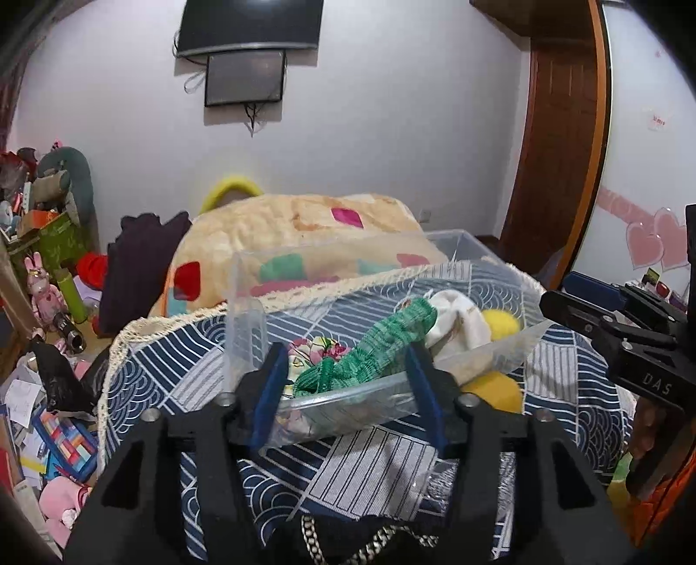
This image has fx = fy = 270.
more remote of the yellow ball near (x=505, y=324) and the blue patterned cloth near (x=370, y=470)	yellow ball
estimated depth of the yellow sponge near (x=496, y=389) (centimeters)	15.4
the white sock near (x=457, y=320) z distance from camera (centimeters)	20.0
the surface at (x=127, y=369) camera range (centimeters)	19.3
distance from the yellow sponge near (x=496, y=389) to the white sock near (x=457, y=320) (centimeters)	6.6
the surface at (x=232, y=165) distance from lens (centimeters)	123.3
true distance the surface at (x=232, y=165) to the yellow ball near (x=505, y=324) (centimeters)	143.5
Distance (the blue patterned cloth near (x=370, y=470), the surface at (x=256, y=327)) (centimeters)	15.8
